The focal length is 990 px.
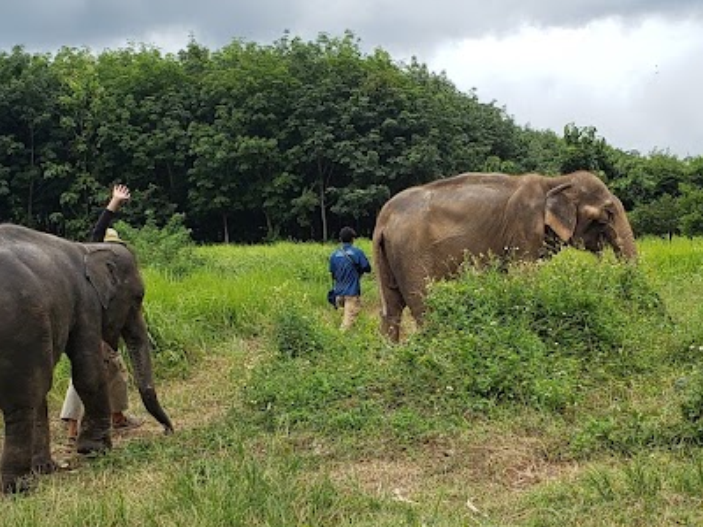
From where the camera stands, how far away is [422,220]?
12.0m

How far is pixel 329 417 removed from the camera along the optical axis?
7004mm

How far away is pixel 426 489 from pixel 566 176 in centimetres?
769

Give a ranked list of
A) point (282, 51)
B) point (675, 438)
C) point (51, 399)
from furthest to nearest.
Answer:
point (282, 51) > point (51, 399) > point (675, 438)

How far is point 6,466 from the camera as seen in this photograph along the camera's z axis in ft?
20.0

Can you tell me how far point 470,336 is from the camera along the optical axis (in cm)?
784

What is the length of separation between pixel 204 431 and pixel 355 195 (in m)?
35.1

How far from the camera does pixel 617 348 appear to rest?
8.32m

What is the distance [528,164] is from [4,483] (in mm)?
46941

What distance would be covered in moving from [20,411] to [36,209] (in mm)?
42177

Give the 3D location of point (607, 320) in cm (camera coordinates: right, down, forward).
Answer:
(220, 49, 852)

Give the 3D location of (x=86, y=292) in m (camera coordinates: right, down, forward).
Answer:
(-1.86, 0.20, 7.00)

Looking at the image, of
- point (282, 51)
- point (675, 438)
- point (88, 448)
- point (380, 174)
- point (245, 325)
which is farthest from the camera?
point (282, 51)

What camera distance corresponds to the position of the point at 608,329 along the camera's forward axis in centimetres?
843

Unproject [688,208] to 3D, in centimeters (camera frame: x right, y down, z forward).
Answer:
(1091, -179, 3216)

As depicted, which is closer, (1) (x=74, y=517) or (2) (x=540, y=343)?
(1) (x=74, y=517)

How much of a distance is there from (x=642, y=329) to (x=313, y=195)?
34.2m

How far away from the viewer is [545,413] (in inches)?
269

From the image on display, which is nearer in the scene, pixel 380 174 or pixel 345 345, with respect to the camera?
pixel 345 345

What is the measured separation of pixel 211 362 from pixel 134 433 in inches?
97.9

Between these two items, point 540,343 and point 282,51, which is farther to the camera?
point 282,51

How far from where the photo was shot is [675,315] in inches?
434

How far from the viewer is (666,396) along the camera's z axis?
6.88 metres
